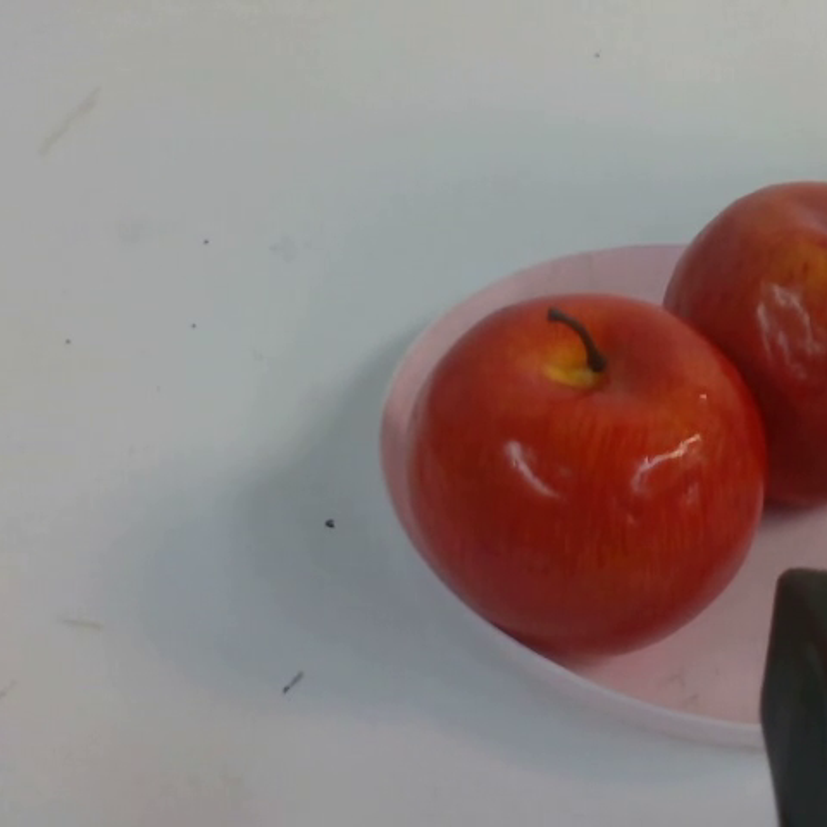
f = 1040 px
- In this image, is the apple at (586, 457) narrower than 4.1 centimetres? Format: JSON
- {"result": false}
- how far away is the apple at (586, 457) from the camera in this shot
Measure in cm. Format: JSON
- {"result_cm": 20.1}
